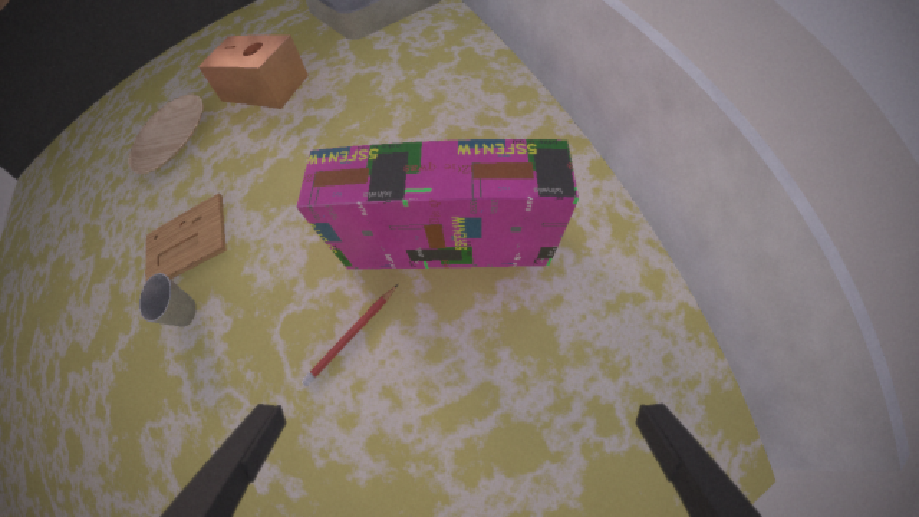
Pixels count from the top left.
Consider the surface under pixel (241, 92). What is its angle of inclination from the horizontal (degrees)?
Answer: 90
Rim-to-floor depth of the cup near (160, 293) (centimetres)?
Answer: 4.8
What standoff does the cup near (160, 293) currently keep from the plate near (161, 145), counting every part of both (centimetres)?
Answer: 21.3
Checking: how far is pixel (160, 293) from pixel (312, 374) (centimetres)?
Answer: 20.0
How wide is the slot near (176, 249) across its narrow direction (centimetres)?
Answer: 1.7
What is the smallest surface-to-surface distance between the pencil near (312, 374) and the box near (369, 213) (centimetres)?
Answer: 1.6
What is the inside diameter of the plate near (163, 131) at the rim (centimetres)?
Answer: 15.1
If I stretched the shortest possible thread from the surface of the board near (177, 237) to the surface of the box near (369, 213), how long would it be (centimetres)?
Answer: 14.9
